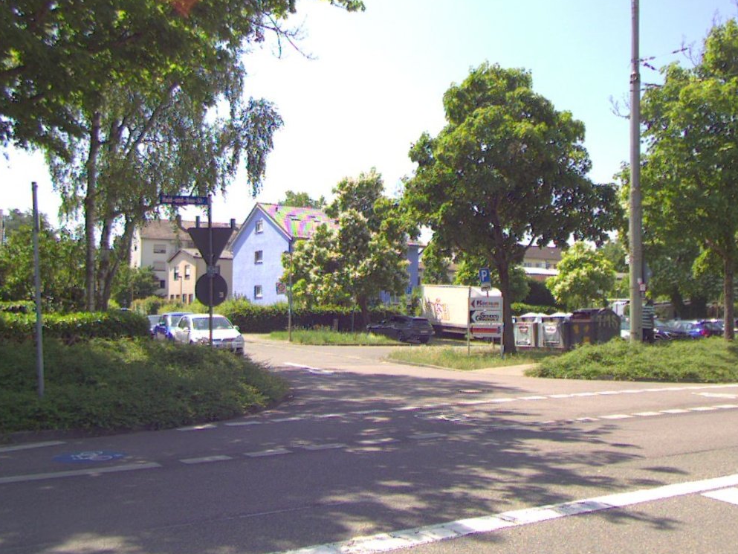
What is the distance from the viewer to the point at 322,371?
17.6m

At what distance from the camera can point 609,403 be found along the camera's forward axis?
11461 millimetres

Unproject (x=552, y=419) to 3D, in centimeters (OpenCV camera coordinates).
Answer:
(240, 180, 974)

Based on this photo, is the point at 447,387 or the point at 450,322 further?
the point at 450,322

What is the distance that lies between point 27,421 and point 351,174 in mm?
35498

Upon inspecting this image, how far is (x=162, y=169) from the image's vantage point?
17621 mm

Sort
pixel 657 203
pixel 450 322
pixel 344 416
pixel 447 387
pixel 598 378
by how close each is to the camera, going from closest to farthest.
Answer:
pixel 344 416 < pixel 447 387 < pixel 598 378 < pixel 657 203 < pixel 450 322

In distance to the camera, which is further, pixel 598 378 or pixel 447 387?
pixel 598 378

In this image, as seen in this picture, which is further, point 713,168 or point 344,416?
point 713,168

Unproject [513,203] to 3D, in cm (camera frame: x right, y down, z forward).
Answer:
(557, -274, 2877)

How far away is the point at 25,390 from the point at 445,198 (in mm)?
17077

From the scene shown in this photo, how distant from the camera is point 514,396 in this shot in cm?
1232

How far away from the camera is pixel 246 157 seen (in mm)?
19268

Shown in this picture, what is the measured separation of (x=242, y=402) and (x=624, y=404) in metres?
5.88

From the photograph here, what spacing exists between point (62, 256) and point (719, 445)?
1940 cm

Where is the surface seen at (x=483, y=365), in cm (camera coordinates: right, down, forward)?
(311, 233, 2016)

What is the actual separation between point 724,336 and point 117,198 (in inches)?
682

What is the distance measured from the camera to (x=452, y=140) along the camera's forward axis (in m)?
23.1

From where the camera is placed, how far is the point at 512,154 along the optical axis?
77.7ft

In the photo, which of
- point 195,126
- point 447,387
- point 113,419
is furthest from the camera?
point 195,126

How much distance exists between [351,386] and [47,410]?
6.62 meters

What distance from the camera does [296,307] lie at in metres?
47.7

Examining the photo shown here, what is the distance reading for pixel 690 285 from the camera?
63.3 meters
